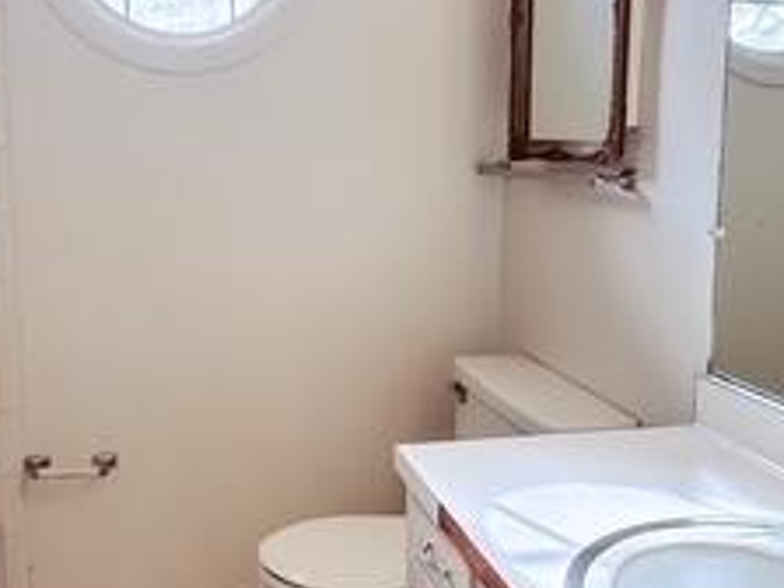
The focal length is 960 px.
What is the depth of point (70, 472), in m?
2.367
